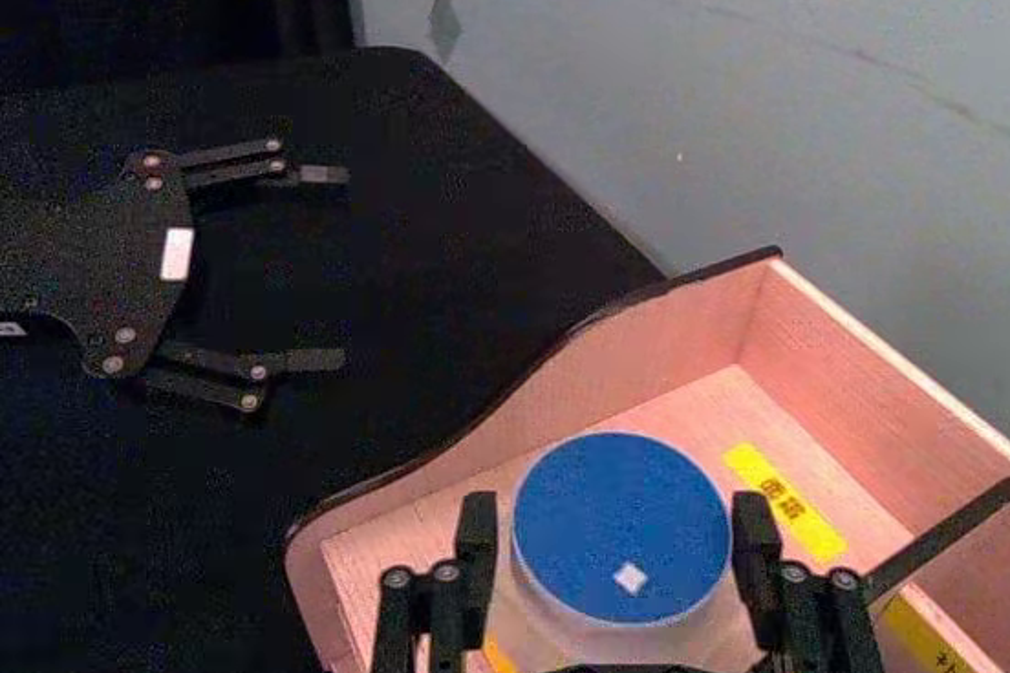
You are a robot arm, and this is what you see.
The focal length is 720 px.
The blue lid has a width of 47 mm.
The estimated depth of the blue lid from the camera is 156 mm.
